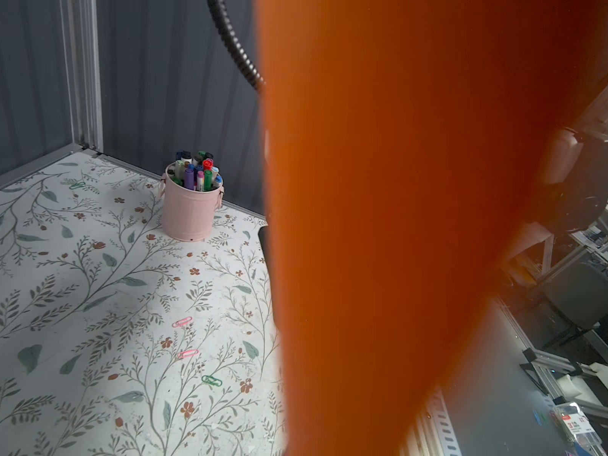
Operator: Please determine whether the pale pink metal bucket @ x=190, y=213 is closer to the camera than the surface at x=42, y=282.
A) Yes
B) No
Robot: B
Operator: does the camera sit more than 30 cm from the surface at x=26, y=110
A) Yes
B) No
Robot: A
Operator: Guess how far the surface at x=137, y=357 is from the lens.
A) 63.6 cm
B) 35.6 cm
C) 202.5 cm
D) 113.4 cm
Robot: B
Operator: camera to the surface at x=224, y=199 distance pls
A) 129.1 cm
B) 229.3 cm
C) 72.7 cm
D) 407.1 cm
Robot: C
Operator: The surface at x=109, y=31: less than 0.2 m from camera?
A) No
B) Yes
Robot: A
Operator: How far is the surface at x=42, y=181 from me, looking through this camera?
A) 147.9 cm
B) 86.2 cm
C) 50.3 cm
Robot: C
